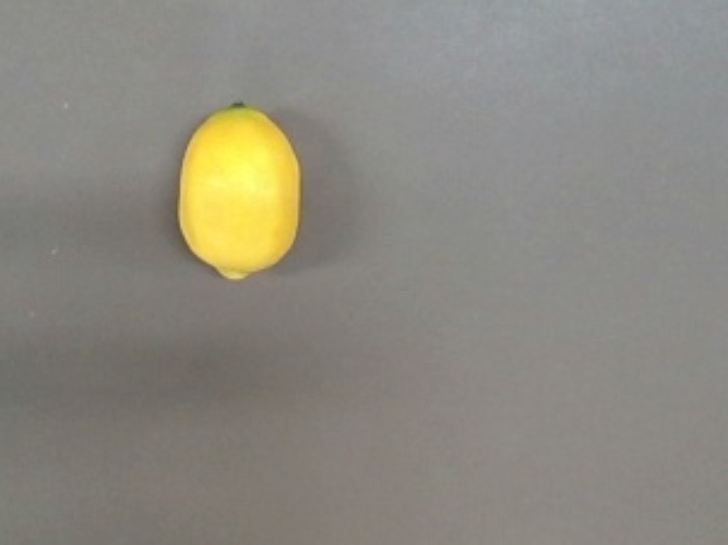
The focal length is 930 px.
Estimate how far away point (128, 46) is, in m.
0.507
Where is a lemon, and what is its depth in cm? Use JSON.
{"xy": [239, 186], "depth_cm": 45.9}
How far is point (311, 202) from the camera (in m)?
0.520
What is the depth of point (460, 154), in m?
0.514
